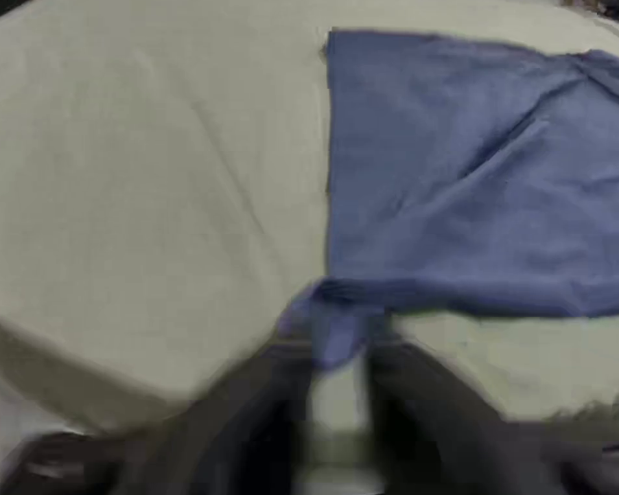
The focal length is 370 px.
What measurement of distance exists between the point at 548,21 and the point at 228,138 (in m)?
0.873

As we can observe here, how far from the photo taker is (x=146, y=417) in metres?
0.160

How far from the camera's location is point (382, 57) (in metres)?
0.373

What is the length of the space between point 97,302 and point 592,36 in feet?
3.418

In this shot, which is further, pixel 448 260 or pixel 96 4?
pixel 96 4

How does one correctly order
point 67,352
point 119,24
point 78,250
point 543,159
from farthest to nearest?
point 119,24, point 543,159, point 78,250, point 67,352

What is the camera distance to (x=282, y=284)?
0.672ft

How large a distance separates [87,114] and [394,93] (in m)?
0.301

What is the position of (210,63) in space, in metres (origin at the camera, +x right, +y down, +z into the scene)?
(-0.115, -0.200, 0.368)

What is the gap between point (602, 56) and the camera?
40.2 cm

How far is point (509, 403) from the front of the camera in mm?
163

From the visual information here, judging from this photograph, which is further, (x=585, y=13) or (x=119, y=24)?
(x=585, y=13)

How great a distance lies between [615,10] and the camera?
3002 mm

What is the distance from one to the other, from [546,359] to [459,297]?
0.064 meters

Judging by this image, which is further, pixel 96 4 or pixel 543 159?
pixel 96 4

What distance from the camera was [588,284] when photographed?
7.80 inches

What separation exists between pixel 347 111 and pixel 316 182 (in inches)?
3.88

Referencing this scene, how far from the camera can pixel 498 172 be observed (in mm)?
264

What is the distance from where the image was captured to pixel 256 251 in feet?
0.715

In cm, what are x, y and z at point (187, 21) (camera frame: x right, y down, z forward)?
(-19.0, -32.4, 45.8)

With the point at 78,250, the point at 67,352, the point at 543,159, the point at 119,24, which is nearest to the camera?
the point at 67,352

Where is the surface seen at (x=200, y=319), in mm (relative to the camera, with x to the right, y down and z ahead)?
(-56, 39, 189)

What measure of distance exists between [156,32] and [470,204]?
463 mm
